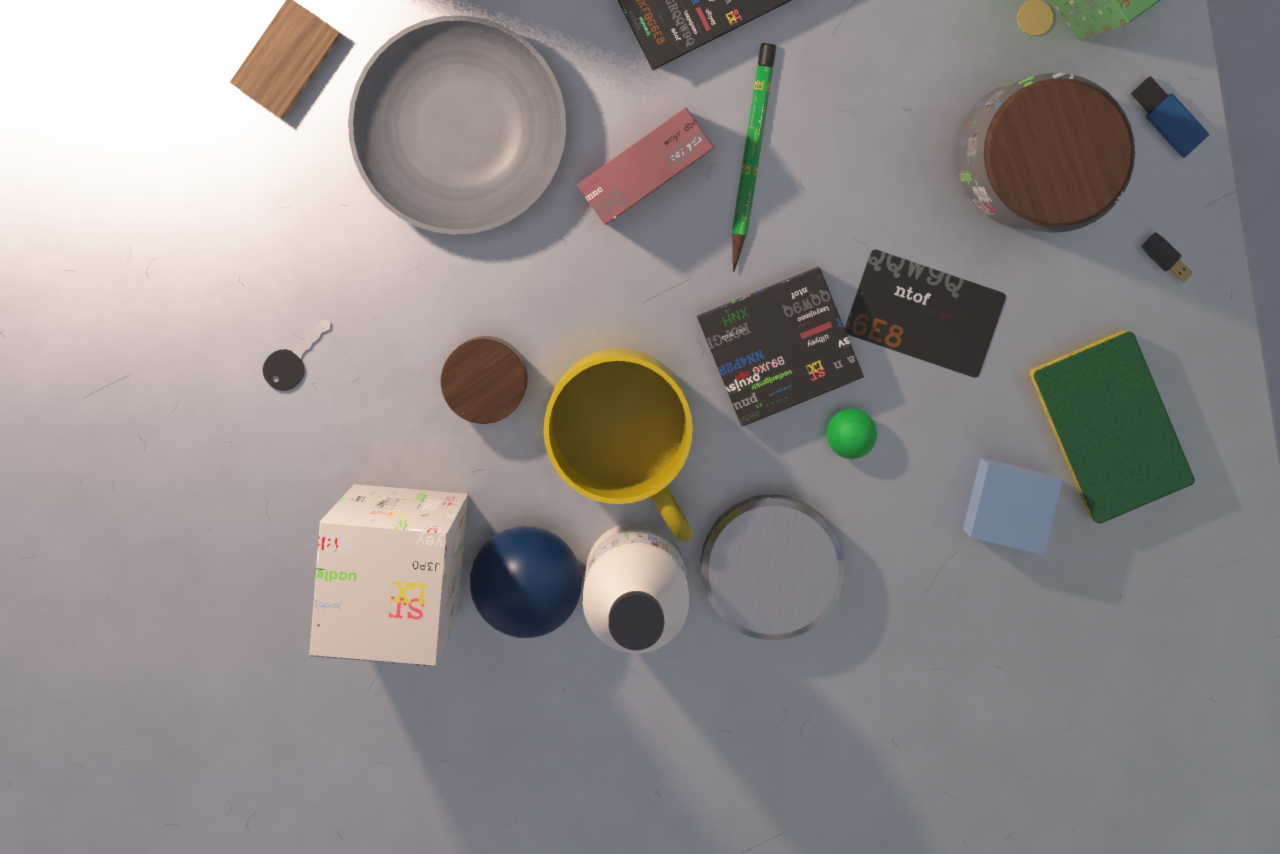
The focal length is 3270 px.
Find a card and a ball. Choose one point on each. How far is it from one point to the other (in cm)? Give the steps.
Card: pixel (925, 313), depth ≈ 196.2 cm
Ball: pixel (525, 581), depth ≈ 190.7 cm
Offset in the image plane ≈ 28.6 cm
Depth offset = 196.2 − 190.7 = 5.5 cm
Straight-line distance = √(offset in the image plane² + depth offset²) = √(28.6² + 5.5²) = 29.1 cm
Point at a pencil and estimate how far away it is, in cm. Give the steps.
Location: (752, 148)
Edge pixels: (733, 271), (768, 44)
Apparent size = √((768 − 733)² + (271 − 44)²) = 230 px
Physical size ≈ 13.7 cm
Depth = focal length × physical size / apparent size = 3270 × 13.7 / 230 = 194.8 cm
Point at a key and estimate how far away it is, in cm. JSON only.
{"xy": [291, 361], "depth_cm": 196.0}
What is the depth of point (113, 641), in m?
1.976
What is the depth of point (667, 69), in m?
1.951
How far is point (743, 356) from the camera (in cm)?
193.4
